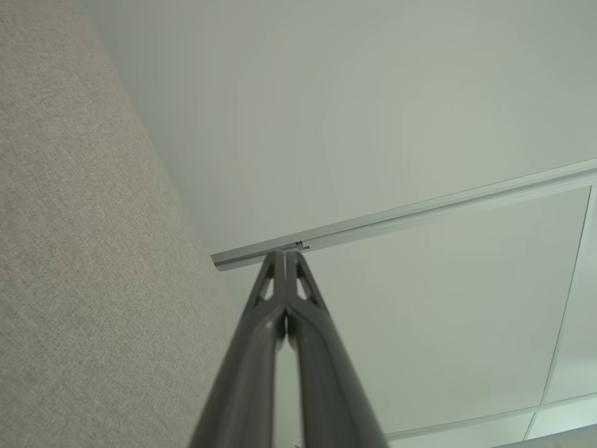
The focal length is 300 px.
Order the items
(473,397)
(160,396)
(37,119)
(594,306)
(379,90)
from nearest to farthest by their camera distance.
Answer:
(37,119) → (160,396) → (379,90) → (594,306) → (473,397)

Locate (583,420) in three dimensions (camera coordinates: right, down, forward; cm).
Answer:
(128.1, 88.1, 126.8)

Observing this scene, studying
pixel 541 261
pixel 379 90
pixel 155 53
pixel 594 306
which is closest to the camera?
pixel 155 53

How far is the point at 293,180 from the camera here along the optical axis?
0.733 metres

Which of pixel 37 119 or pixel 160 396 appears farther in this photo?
pixel 160 396

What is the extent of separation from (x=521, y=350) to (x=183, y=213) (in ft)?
4.181

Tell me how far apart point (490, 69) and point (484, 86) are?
0.033m

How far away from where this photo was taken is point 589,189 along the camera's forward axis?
788mm

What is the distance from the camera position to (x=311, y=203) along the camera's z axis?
76.6cm

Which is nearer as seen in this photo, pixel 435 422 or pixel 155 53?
pixel 155 53

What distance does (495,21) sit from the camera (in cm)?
60.0

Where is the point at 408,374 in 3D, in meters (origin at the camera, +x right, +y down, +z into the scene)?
(0.415, 0.564, 1.109)

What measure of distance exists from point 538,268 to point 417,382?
1.938 feet

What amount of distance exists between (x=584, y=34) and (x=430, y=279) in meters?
0.658

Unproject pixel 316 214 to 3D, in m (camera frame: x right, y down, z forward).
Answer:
(0.049, -0.025, 0.780)

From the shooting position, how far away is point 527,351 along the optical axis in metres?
1.088

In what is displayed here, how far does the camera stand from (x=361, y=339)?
100.3 centimetres

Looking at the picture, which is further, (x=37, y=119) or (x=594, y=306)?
(x=594, y=306)

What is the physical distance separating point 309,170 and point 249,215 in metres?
0.187

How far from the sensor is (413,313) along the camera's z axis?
37.88 inches

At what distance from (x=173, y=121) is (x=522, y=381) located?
1.546m

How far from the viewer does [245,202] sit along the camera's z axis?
2.462 feet

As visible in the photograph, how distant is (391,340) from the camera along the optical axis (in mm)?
1017
